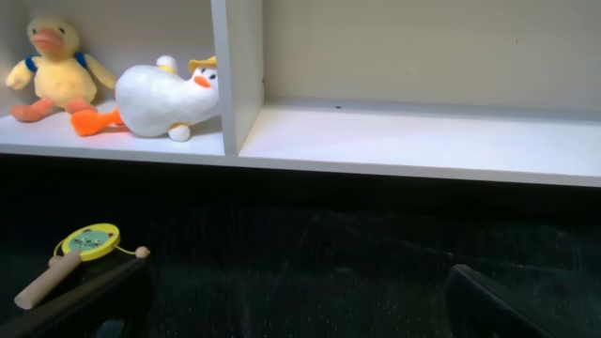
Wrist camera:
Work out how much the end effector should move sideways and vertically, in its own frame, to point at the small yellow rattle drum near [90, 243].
Left 8.3 in; down 5.2 in.
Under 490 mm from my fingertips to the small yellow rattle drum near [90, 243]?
Yes.
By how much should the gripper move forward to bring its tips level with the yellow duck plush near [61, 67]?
12.5 in.
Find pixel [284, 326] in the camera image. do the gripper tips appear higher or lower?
Higher.
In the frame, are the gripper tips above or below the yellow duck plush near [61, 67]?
Below.
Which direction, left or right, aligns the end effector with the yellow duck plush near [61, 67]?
Left.
